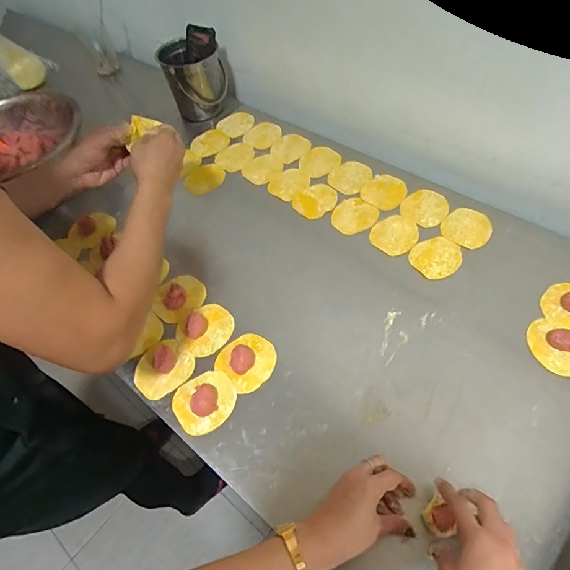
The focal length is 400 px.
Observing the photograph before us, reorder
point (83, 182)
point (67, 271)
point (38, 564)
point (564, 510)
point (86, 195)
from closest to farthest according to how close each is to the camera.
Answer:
1. point (67, 271)
2. point (564, 510)
3. point (83, 182)
4. point (86, 195)
5. point (38, 564)

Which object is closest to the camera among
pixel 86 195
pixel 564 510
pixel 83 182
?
pixel 564 510

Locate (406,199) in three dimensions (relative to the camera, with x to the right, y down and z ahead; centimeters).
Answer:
(21.5, -15.1, 71.3)

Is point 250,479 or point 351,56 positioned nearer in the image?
point 250,479

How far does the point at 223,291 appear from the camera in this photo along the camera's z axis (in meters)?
0.65

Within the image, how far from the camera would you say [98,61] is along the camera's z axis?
98.6 cm

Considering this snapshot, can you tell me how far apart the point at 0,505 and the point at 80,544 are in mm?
782

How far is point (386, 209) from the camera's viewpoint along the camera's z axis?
27.71 inches

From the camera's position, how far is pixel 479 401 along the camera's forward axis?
0.51m

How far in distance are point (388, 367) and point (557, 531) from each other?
244 mm

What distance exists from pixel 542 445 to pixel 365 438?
0.678ft

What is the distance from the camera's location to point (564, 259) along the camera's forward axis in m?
0.61

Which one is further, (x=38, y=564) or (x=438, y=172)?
(x=38, y=564)

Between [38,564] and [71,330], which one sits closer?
[71,330]

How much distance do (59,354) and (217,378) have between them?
0.715ft

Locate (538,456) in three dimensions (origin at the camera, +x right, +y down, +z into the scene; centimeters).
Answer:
(29.7, 20.1, 47.0)

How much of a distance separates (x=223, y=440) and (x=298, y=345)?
6.44 inches

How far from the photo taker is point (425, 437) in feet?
1.62

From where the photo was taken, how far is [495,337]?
554mm

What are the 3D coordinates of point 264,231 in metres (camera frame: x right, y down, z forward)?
(-0.035, -0.094, 0.702)

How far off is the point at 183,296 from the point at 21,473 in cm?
30.8

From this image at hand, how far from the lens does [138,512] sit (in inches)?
46.56

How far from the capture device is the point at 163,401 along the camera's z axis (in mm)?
549
